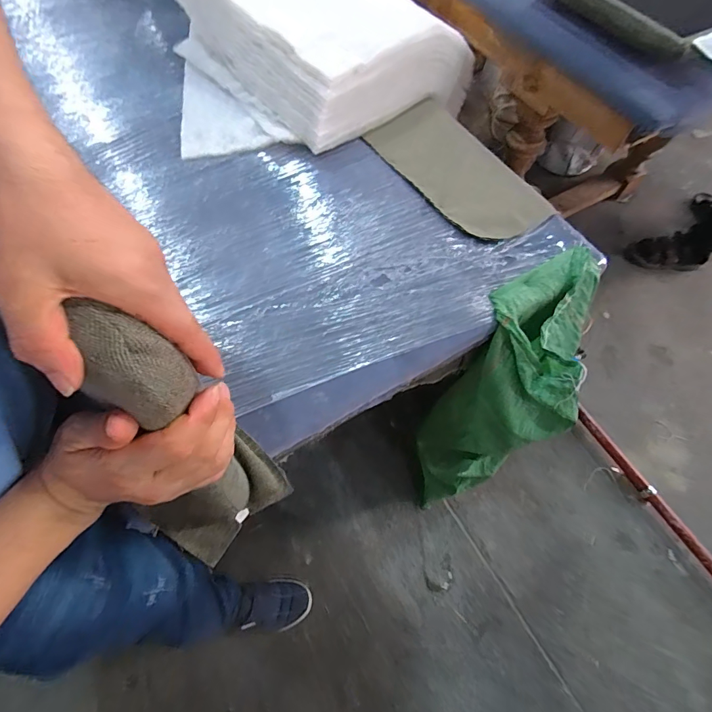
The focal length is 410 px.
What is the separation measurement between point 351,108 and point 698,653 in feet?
5.03

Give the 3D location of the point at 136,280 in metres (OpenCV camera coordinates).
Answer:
(-0.121, -0.042, 0.226)

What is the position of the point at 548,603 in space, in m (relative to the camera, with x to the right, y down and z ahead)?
(0.494, 0.637, 1.046)

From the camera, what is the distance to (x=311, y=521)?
1.12m

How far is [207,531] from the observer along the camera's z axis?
534 mm

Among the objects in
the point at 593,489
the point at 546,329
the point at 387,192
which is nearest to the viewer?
the point at 546,329

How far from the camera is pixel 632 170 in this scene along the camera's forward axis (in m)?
1.67

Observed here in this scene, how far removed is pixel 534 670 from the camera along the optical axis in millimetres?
983

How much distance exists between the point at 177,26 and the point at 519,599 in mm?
1813

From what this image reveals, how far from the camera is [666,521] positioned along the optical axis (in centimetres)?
111.4

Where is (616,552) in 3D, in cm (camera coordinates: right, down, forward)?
(70.6, 53.1, 110.4)

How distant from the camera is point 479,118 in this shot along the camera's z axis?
6.369ft

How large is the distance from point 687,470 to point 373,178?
1244 mm

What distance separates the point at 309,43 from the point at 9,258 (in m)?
0.82

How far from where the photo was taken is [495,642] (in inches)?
39.65

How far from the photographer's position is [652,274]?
5.110 ft

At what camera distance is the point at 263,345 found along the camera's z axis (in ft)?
2.15

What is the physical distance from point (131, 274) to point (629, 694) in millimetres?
1381

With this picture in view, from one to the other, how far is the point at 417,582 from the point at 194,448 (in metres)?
0.98

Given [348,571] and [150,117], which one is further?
[348,571]

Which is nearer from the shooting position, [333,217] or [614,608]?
[333,217]

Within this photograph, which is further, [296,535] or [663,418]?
[663,418]

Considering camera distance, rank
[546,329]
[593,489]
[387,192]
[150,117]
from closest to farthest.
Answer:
[546,329] < [387,192] < [150,117] < [593,489]
